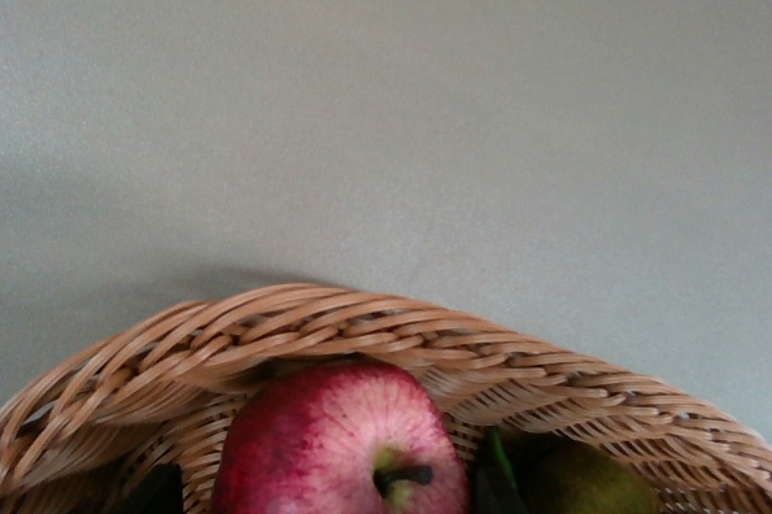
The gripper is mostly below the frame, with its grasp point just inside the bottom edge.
the apple at pixel <337, 502> L-R distance from jaws (millimeters) = 5 right
